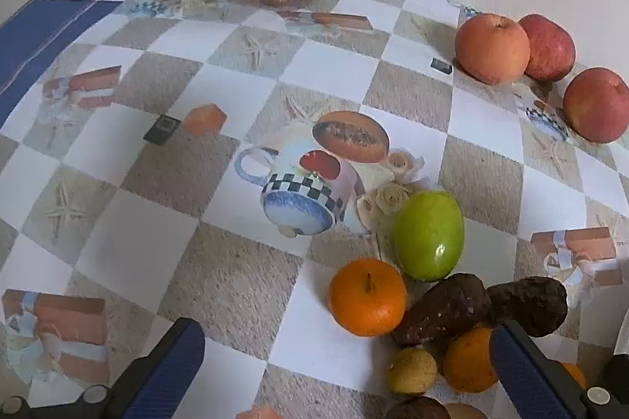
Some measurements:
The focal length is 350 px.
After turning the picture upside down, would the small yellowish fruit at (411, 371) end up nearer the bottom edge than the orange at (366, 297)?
no

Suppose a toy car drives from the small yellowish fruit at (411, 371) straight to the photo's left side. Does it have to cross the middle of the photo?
yes

